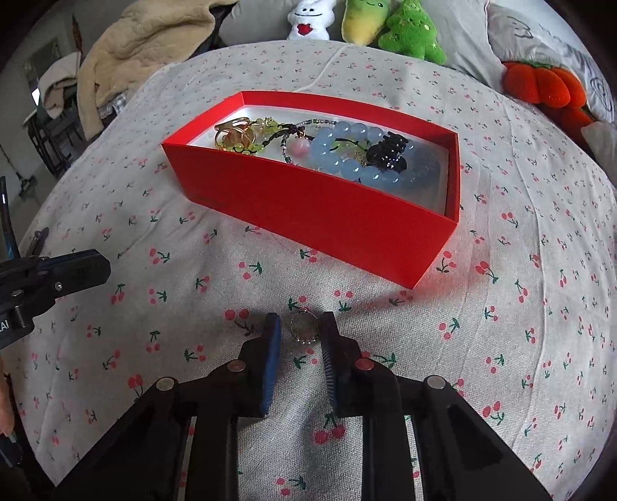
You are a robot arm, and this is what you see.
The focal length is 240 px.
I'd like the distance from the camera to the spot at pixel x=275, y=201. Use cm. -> The spot at pixel x=275, y=201 sits about 12.3 centimetres away.
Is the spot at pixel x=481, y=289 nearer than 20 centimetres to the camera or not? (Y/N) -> Y
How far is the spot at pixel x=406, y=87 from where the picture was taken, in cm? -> I'd say 23.5 centimetres.
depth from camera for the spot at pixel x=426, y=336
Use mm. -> It's roughly 105 millimetres from the lens.
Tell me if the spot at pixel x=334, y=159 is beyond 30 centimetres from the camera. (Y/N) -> N
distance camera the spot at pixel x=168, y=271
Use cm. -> Estimated at 14.1 centimetres.
